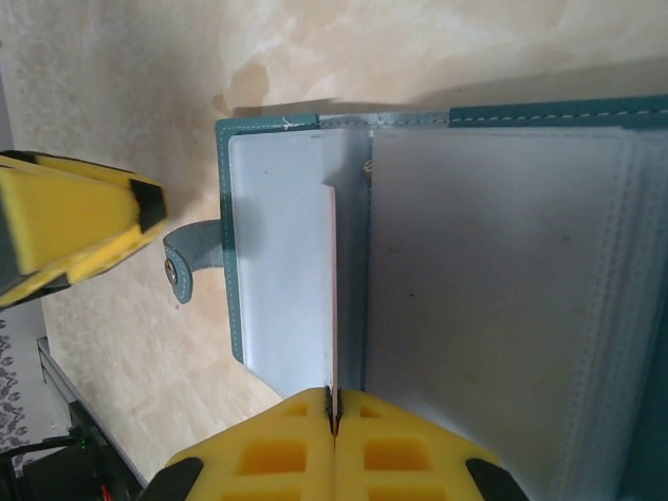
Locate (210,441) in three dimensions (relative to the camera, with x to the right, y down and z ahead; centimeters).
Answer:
(-2.0, 3.2, 6.8)

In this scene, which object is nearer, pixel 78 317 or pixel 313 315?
pixel 313 315

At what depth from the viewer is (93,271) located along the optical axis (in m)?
0.189

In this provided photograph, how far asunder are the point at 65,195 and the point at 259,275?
0.232 ft

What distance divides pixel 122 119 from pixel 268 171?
162 millimetres

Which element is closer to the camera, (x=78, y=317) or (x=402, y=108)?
(x=402, y=108)

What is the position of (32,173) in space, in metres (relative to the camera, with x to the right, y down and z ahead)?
(-0.097, -0.025, 0.133)

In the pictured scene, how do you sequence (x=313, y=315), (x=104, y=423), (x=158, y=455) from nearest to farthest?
(x=313, y=315), (x=158, y=455), (x=104, y=423)

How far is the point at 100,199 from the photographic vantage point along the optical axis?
145 millimetres

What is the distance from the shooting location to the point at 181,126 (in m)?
0.199

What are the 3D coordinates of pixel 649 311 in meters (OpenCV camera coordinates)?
(0.055, 0.011, 0.072)

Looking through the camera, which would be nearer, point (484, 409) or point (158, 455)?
point (484, 409)

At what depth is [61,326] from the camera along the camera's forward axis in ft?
1.609

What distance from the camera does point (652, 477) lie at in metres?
0.077

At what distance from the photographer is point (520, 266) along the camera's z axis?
0.083m

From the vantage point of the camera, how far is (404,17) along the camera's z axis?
10.6 cm

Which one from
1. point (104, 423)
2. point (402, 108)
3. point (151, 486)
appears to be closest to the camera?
point (151, 486)

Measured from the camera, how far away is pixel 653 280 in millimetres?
69

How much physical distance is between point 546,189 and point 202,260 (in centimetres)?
13.0

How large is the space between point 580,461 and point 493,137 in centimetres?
6.7

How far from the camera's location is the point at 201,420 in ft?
0.787

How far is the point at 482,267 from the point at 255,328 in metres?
0.103
